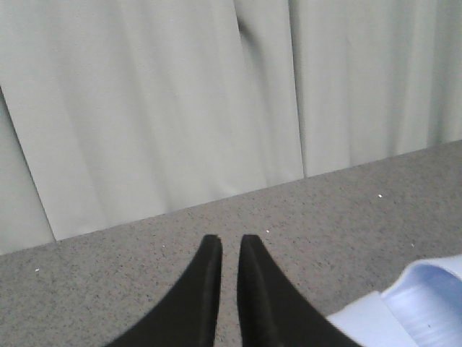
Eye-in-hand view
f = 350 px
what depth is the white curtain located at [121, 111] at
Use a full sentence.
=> As far as I can tell, the white curtain located at [121, 111] is 52.2 cm from the camera.
